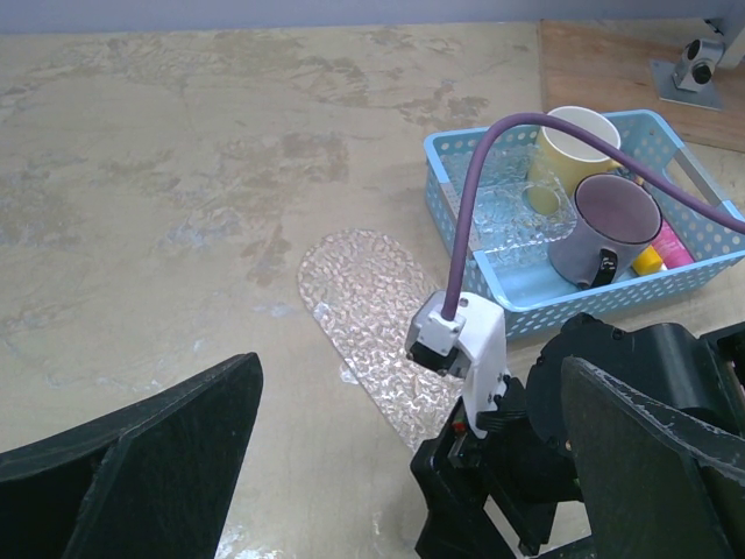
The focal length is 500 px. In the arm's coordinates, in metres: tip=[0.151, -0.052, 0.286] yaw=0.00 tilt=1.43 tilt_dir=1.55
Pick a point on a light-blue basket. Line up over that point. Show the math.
Light-blue basket: pixel (529, 308)
Where the gripper would land: (370, 517)
Error right in the picture ≈ 0.116 m
Error up in the picture ≈ 0.150 m
Picture right, in the arm's axes = (cos(yaw), sin(yaw)) = (cos(0.00), sin(0.00)) = (1.000, 0.000)
Picture up, in the arm's axes = (-sin(yaw), cos(yaw)) = (0.000, 1.000)
Move = error right * picture right + error up * picture up = 0.116 * (1.000, 0.000) + 0.150 * (0.000, 1.000) = (0.116, 0.150) m
New position = tip + move = (0.151, -0.052) + (0.116, 0.150) = (0.267, 0.098) m
Distance to move = sqrt(0.116^2 + 0.150^2) = 0.190 m
Lined up already (within 0.02 m)? 0.190 >= 0.02, so no
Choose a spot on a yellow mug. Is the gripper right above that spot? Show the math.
Yellow mug: pixel (567, 160)
Where the gripper would land: (370, 517)
Error right in the picture ≈ 0.164 m
Error up in the picture ≈ 0.308 m
Picture right, in the arm's axes = (cos(yaw), sin(yaw)) = (cos(0.00), sin(0.00)) = (1.000, 0.000)
Picture up, in the arm's axes = (-sin(yaw), cos(yaw)) = (0.000, 1.000)
Move = error right * picture right + error up * picture up = 0.164 * (1.000, 0.000) + 0.308 * (0.000, 1.000) = (0.164, 0.308) m
New position = tip + move = (0.151, -0.052) + (0.164, 0.308) = (0.315, 0.256) m
Distance to move = sqrt(0.164^2 + 0.308^2) = 0.349 m
Lined up (within 0.02 m)? 0.349 >= 0.02, so no
